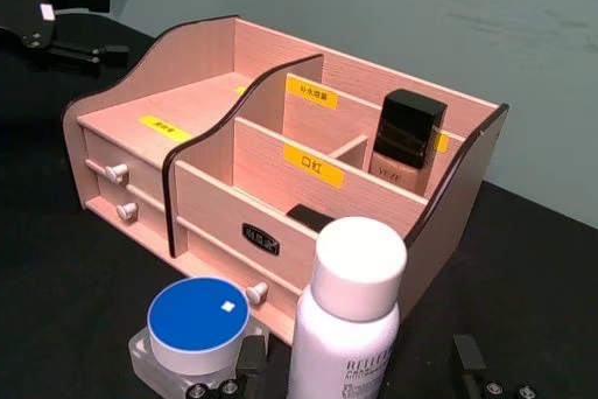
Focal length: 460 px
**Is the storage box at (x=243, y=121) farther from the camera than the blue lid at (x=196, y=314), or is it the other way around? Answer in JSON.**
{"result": "storage box"}

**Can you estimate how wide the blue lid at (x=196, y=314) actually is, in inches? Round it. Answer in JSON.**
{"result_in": 2}

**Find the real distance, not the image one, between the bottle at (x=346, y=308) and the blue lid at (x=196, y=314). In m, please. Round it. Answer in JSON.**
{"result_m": 0.11}

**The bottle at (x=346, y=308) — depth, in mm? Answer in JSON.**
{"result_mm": 170}

